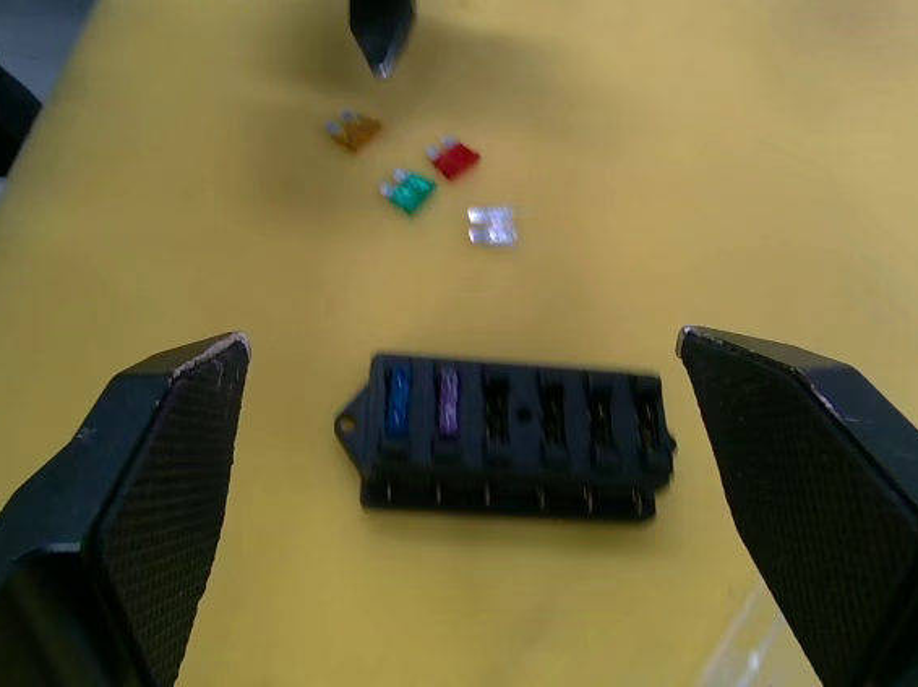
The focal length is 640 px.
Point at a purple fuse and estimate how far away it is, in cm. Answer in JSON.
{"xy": [446, 378], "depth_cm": 19.2}
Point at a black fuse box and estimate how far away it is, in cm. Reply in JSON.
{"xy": [523, 439], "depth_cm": 18.7}
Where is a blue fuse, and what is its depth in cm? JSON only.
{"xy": [399, 388], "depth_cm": 19.0}
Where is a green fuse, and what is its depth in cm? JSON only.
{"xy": [414, 188], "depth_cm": 25.4}
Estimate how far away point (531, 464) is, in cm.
18.4
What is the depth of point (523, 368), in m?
0.20
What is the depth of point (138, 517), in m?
0.06
